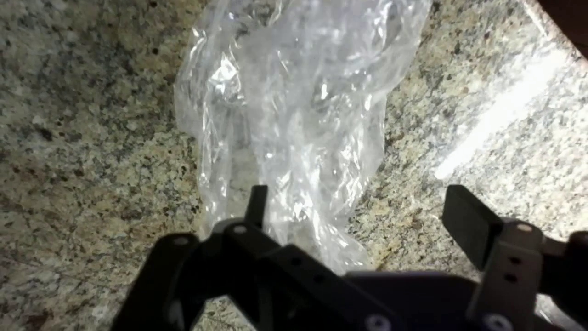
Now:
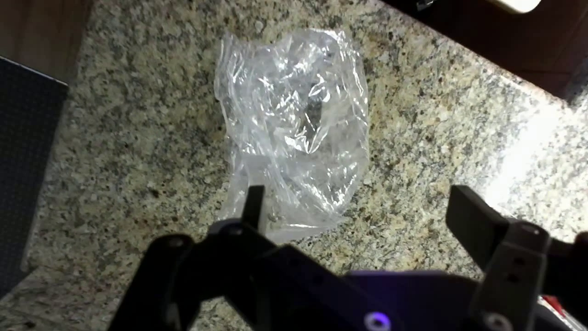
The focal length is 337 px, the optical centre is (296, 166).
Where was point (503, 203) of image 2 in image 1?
[503, 199]
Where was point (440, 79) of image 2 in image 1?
[487, 34]
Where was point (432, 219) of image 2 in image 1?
[420, 209]
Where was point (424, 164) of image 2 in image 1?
[431, 145]
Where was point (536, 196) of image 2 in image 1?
[539, 197]
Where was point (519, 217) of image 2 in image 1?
[513, 216]
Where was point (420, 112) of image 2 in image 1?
[447, 76]
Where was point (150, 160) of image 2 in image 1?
[36, 83]
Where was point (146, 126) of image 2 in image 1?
[27, 26]
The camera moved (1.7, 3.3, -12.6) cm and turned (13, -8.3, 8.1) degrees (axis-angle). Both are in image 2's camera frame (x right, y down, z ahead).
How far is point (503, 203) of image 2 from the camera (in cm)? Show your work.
In image 1: (503, 199)
Lens distortion: small
Corrected for the turn = (503, 199) rotated by (-13, 8.3, -8.1) degrees = (597, 249)
Disparity in x = 597 - 503 = 94 px
Pixels from centre = 597 - 296 = 301 px
Depth = (focal length * move right - pixels from centre * move ahead) / disparity = (337 * 1.7 - 301 * (-12.6)) / 94 = (572.9 - (-3792.6)) / 94 = 4365.5 / 94 = 46.4 cm
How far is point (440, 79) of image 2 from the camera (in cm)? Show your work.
In image 1: (487, 34)
Lens distortion: small
Corrected for the turn = (487, 34) rotated by (-13, 8.3, -8.1) degrees = (524, 79)
Disparity in x = 524 - 440 = 84 px
Pixels from centre = 524 - 296 = 228 px
Depth = (focal length * move right - pixels from centre * move ahead) / disparity = (337 * 1.7 - 228 * (-12.6)) / 84 = (572.9 - (-2872.8)) / 84 = 3445.7 / 84 = 41.0 cm
